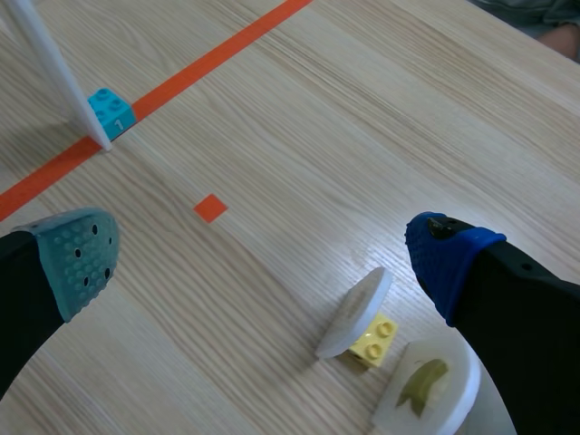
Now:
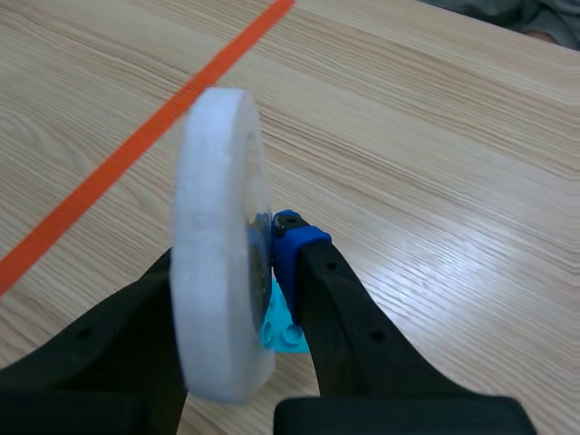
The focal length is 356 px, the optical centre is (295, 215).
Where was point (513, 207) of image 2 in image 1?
[479, 159]
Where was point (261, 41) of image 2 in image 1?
[319, 1]
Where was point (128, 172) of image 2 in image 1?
[203, 79]
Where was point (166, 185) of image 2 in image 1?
[230, 93]
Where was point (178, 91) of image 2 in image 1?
[247, 27]
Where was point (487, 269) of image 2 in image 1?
[448, 194]
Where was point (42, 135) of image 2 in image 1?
[140, 40]
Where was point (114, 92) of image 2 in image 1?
[197, 18]
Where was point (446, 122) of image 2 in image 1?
[447, 90]
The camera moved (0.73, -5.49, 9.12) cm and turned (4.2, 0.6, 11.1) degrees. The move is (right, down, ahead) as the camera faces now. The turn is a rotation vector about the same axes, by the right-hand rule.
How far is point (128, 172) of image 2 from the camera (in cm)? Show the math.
Same point in image 1: (203, 79)
Lens distortion: small
Without the rotation = (203, 79) rotated by (-4.2, -0.6, -11.1) degrees = (180, 128)
Shift in x = 180 − 128 = 52 px
Pixels from centre = 180 − 295 = -115 px
Depth = (focal length × move right − pixels from centre × move ahead) ÷ shift = (356 × 0.73 − (-115) × 9.12) ÷ 52 = (259.88 − (-1048.8)) ÷ 52 = 1308.68 ÷ 52 = 25.2 cm
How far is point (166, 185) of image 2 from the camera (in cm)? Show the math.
Same point in image 1: (230, 93)
Lens distortion: small
Without the rotation = (230, 93) rotated by (-4.2, -0.6, -11.1) degrees = (208, 136)
Shift in y = 136 − 185 = -49 px
Pixels from centre = 136 − 215 = -79 px
Depth = (focal length × move down − pixels from centre × move ahead) ÷ shift = (356 × (-5.49) − (-79) × 9.12) ÷ (-49) = (-1954.44 − (-720.48)) ÷ (-49) = -1233.96 ÷ (-49) = 25.2 cm
